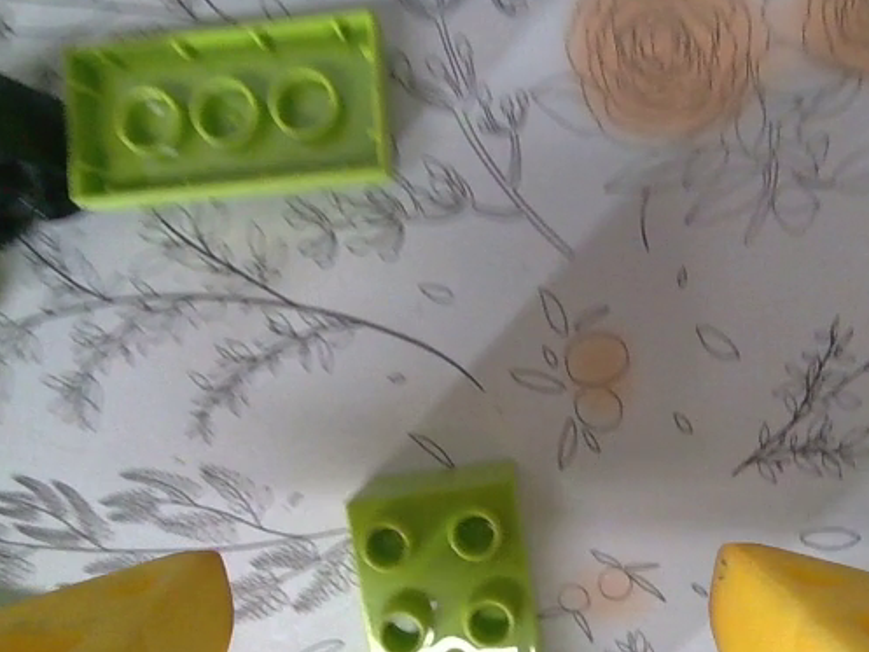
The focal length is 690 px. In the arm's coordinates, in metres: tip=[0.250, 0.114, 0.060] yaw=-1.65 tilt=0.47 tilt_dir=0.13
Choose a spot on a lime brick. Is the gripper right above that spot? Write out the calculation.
Lime brick: pixel (450, 623)
Where the gripper would land: (487, 524)
Error right in the image ≈ -0.007 m
Error up in the image ≈ -0.020 m
Image right, in the arm's axes = (cos(yaw), sin(yaw)) = (cos(-1.65), sin(-1.65)) = (-0.079, -0.997)
Image up, in the arm's axes = (-sin(yaw), cos(yaw)) = (0.997, -0.079)
Move = error right × image right + error up × image up = -0.007 × (-0.079, -0.997) + (-0.020) × (0.997, -0.079) = (-0.019, 0.009) m
New position = tip + move = (0.250, 0.114) + (-0.019, 0.009) = (0.231, 0.123) m
Distance to move = √((-0.019)² + 0.009²) = 0.021 m
Lined up (within 0.02 m)? 0.021 ≥ 0.02, so no
